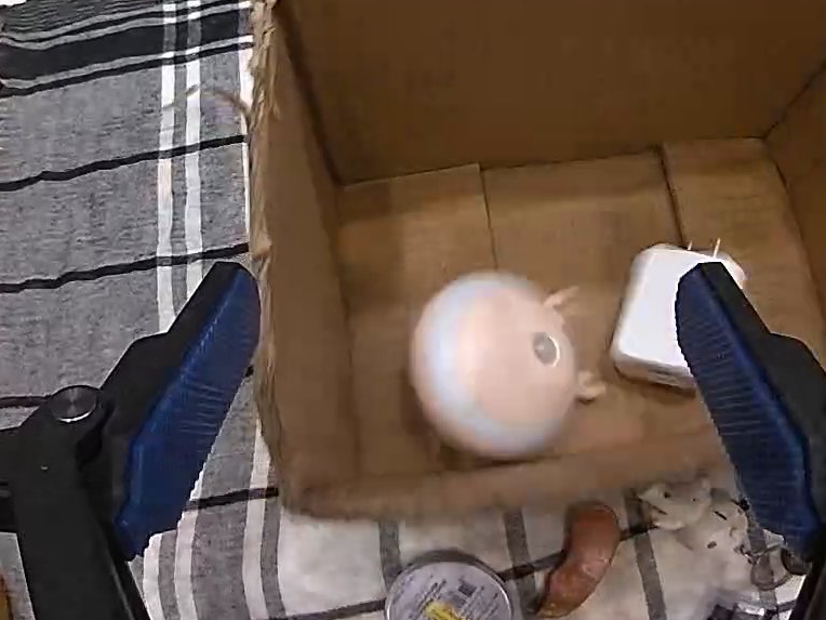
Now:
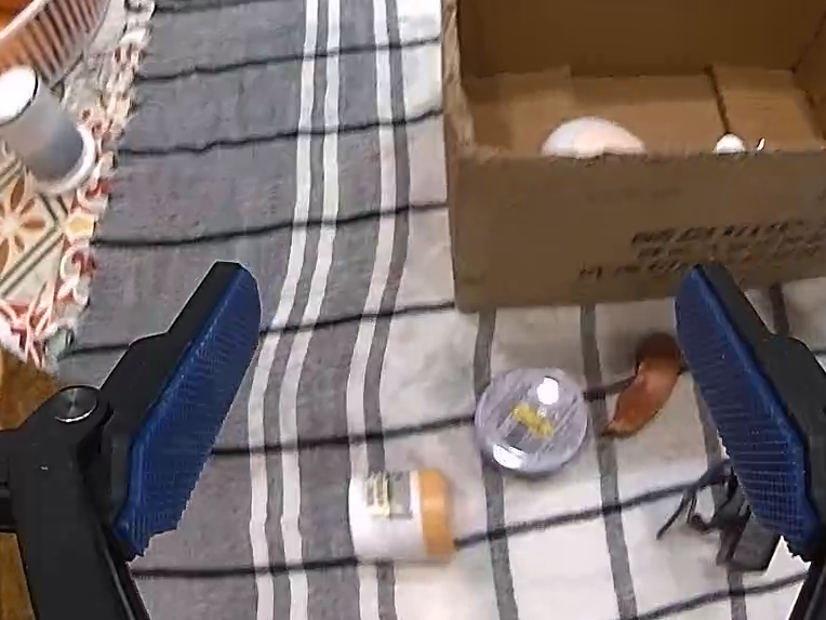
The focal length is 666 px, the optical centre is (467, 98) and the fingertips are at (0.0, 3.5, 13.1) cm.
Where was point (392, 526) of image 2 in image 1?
out of view
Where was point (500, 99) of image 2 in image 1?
[389, 211]
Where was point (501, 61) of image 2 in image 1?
[386, 163]
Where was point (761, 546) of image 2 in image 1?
out of view
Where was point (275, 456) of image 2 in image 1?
out of view
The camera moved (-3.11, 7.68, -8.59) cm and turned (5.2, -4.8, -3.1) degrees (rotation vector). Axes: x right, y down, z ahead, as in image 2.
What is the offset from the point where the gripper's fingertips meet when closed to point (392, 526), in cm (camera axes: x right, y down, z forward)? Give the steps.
Match in image 1: out of view, so can't triangulate
Depth by eye ≈ 22.0 cm
Right of the camera ≈ -2.9 cm
Down from the camera ≈ 16.7 cm
Offset = (right, down, depth) - fingertips = (-2.9, 16.7, 22.0) - (0.0, 3.5, 13.1) = (-2.9, 13.2, 8.9) cm
Between the fingers? no
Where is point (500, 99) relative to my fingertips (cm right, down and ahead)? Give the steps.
Match in image 1: (389, 211)
Lens distortion: small
With the camera's turn undone = (389, 211) rotated by (-5.2, 4.8, 3.1) degrees = (436, 270)
Disparity in y = 270 - 99 = 171 px
Pixels from centre = 270 - 98 = 172 px
Depth = (focal length × move down - pixels from centre × move ahead) / disparity = (666 × 7.68 - 172 × (-8.59)) / 171 = (5114.88 - (-1477.48)) / 171 = 6592.36 / 171 = 38.6 cm
Right of the camera = (x - centre x) × depth / focal length = (500 - 467) × 38.6 / 666 = 1.9 cm
Down from the camera = (y - centre y) × depth / focal length = (99 - 98) × 38.6 / 666 = 0.1 cm
Offset = (right, down, depth) - fingertips = (1.9, 0.1, 38.6) - (0.0, 3.5, 13.1) = (1.9, -3.4, 25.5) cm
Between the fingers? no
